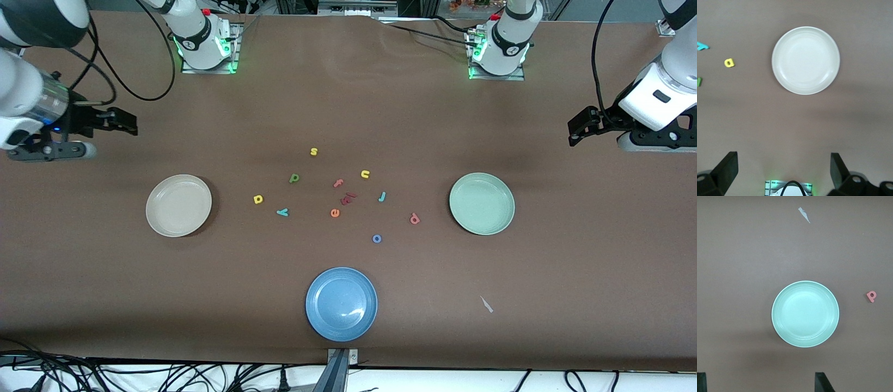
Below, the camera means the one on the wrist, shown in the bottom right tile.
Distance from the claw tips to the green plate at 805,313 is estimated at 16.1 inches.
